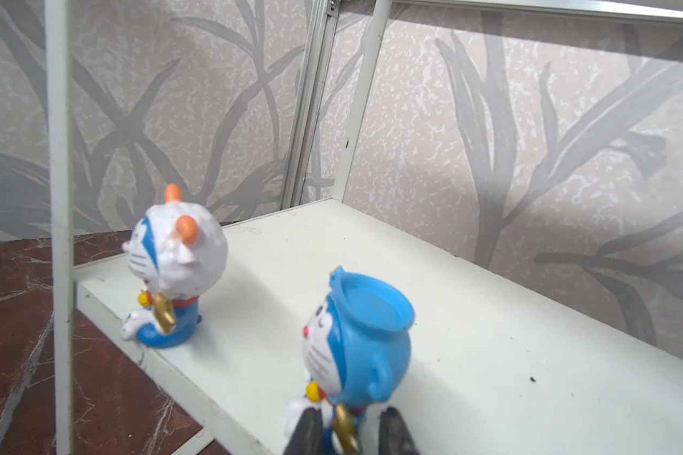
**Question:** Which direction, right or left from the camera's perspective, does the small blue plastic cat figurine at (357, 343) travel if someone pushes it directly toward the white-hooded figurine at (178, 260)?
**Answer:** Left.

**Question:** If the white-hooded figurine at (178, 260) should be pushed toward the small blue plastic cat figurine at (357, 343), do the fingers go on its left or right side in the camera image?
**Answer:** Left.

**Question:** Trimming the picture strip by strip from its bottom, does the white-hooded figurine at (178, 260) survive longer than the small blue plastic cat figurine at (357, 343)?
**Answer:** Yes.

